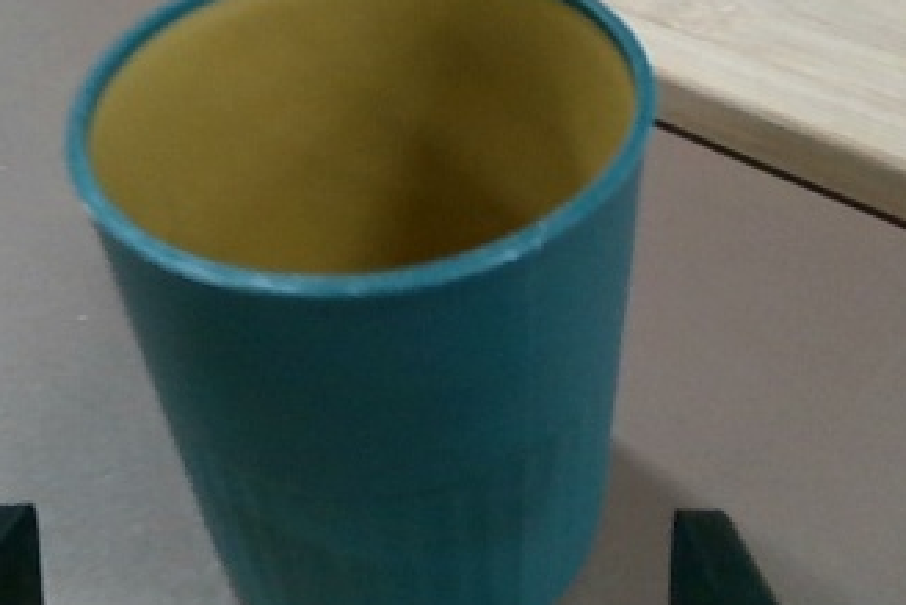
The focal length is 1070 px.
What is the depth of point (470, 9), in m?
0.18
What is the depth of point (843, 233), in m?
0.26
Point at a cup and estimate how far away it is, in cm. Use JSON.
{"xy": [357, 321], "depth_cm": 12.4}
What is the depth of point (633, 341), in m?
0.24
